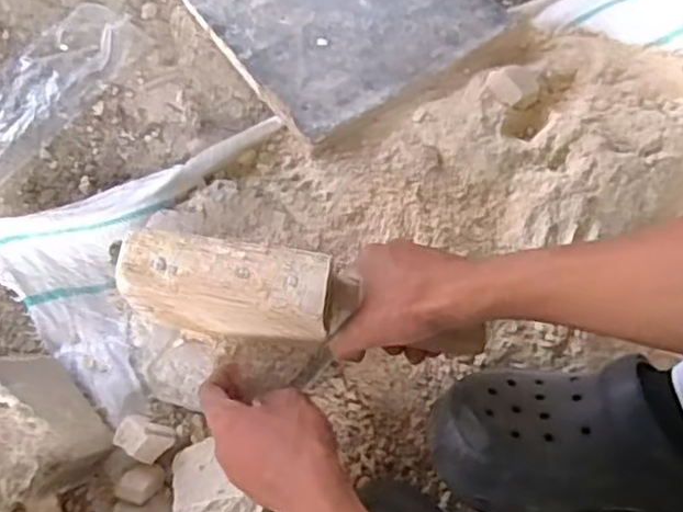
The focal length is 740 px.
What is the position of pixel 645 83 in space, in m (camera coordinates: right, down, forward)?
(0.288, -0.163, 0.713)

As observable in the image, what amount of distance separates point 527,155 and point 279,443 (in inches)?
14.41

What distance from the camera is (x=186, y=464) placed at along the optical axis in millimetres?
592

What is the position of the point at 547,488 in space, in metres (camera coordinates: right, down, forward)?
(0.151, 0.171, 0.534)

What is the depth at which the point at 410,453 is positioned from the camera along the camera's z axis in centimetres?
60.7

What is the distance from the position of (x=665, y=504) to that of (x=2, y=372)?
0.51m

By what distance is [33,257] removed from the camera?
0.65m

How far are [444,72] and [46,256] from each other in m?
0.40

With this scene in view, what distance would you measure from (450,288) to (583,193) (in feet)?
0.78

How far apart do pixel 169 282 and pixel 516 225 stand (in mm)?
318

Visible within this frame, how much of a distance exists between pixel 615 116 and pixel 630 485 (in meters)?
0.33

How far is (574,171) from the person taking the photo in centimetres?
65.3

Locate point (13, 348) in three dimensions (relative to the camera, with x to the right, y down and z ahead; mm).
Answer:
(-290, 82, 648)

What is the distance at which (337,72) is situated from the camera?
71.6cm

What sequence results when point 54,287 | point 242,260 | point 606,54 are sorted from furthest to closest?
point 606,54 > point 54,287 > point 242,260

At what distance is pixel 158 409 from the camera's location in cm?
62.1

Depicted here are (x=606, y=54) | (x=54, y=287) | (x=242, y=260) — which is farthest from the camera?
(x=606, y=54)

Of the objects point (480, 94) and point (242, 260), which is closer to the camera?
point (242, 260)

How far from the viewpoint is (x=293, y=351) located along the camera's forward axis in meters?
0.59

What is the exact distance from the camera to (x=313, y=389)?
2.024 ft

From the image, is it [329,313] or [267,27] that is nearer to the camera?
[329,313]

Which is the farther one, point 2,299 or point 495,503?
point 2,299

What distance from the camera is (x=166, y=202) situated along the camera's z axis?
0.69 m
